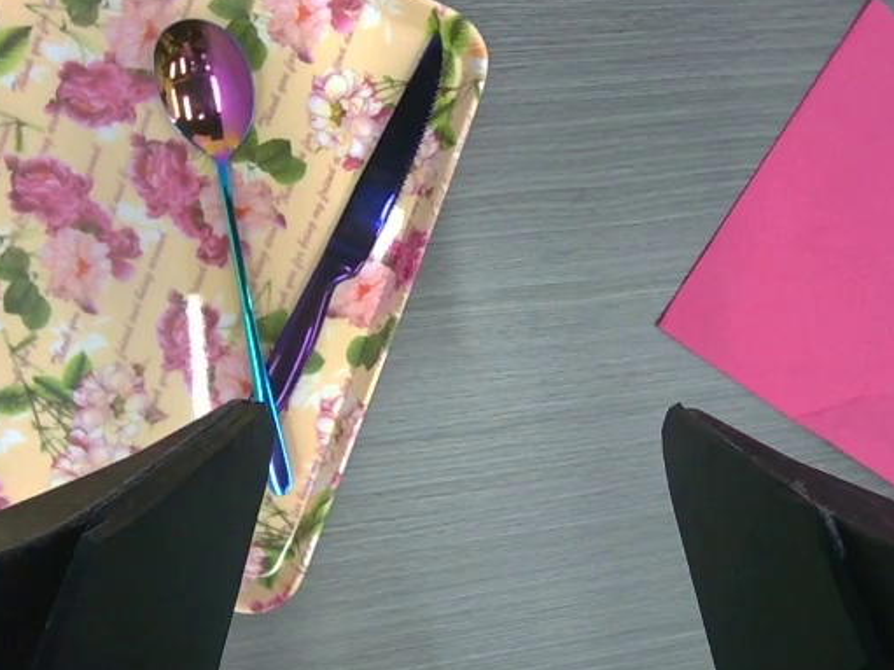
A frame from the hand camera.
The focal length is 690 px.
Which side of centre would the napkin at (x=861, y=291) appear on in a copy of this photo wrongly mirrored left-to-right twice, left or right?
A: right
B: left
=> A
If the napkin at (x=861, y=291) were pushed to the left in the image, would it end up nearer the photo's centre?
A: no
B: yes
=> B
